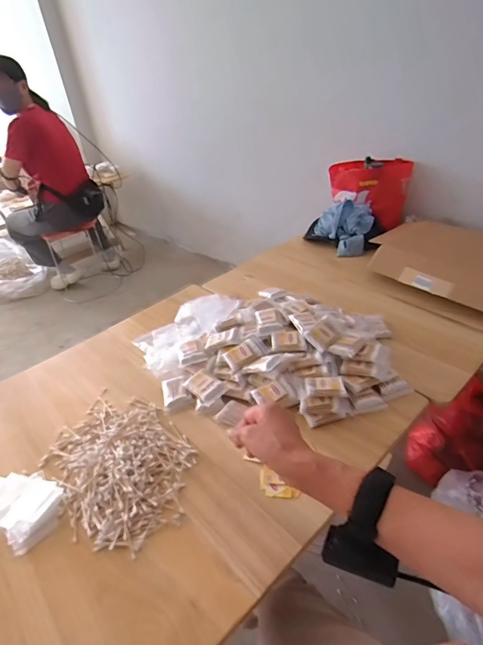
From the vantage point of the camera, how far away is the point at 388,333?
0.911 meters

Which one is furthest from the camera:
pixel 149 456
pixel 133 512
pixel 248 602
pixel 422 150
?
pixel 422 150

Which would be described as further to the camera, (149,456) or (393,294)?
(393,294)

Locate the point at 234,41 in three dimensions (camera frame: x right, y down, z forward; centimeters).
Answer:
(-3.4, -125.9, 176.6)

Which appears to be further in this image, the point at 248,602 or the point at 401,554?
the point at 248,602

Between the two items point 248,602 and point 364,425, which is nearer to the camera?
point 248,602

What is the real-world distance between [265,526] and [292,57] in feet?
5.525

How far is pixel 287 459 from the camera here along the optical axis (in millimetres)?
407

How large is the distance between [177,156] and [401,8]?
1.647 m

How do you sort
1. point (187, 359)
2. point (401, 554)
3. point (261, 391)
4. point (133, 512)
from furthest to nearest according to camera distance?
point (187, 359) → point (261, 391) → point (133, 512) → point (401, 554)

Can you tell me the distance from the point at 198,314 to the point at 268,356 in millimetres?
333

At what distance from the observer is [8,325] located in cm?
217.0

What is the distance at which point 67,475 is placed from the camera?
2.321 feet

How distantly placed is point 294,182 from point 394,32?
82.4 centimetres

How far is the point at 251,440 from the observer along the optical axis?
0.441 meters

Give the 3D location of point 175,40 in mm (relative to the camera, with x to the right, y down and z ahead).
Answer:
(-350, -1492, 2084)

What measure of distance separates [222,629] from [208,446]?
0.947 feet

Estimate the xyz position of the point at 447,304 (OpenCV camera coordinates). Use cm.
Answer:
(50.5, -4.5, 96.4)

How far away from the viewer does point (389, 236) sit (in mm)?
1156

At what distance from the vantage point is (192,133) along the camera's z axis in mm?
2294

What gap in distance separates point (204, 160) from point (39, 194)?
3.104 ft

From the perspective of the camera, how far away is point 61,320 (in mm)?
2212

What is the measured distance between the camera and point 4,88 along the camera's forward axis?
169.6 centimetres
